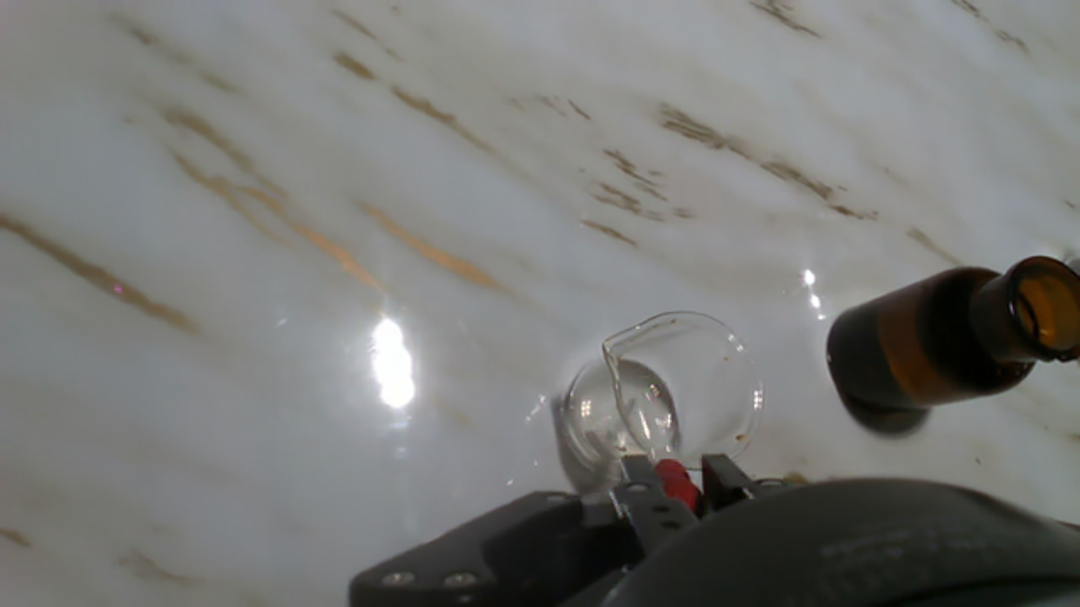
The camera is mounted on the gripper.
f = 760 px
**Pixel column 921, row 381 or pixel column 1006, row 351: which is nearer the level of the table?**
pixel column 921, row 381

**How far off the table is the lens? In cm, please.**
32.3

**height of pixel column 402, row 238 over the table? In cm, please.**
0.0

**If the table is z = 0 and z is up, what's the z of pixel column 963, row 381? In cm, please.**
6.7

